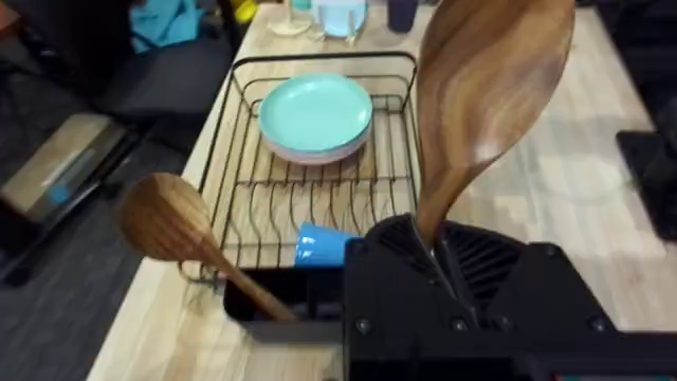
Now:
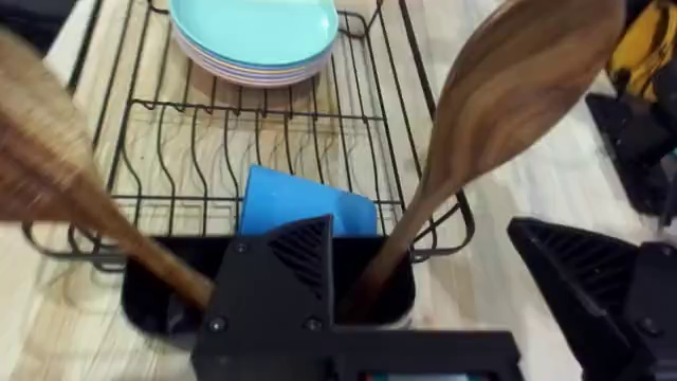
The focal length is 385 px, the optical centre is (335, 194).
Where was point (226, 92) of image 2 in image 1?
[297, 169]
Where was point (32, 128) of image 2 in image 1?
[186, 215]
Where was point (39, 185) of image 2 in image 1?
[188, 243]
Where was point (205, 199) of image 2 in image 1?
[279, 244]
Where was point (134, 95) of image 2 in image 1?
[238, 179]
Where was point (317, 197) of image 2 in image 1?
[344, 241]
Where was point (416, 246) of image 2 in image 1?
hidden
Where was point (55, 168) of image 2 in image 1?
[194, 234]
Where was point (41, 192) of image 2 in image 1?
[188, 246]
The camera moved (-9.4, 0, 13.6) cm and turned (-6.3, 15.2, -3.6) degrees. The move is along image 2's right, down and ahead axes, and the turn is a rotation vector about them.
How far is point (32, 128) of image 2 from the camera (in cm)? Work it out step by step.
Same point in image 1: (186, 215)
Lens distortion: small
Without the rotation = (186, 215) rotated by (6.3, -15.2, 3.6) degrees = (51, 158)
Parallax in y = 158 - 128 = 30 px
Pixels from centre = 158 - 194 = -36 px
Depth = (focal length * move down - pixels from centre * move ahead) / parallax = (385 * 0 - (-36) * 13.6) / 30 = (0 - (-489.6)) / 30 = 489.6 / 30 = 16.3 cm
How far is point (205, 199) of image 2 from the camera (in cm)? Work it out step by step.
Same point in image 1: (279, 244)
Lens distortion: small
Without the rotation = (279, 244) rotated by (6.3, -15.2, 3.6) degrees = (167, 196)
Parallax in x = 167 - 205 = -38 px
Pixels from centre = 167 - 335 = -168 px
Depth = (focal length * move right - pixels from centre * move ahead) / parallax = (385 * (-9.4) - (-168) * 13.6) / (-38) = (-3619 - (-2284.8)) / (-38) = -1334.2 / (-38) = 35.1 cm
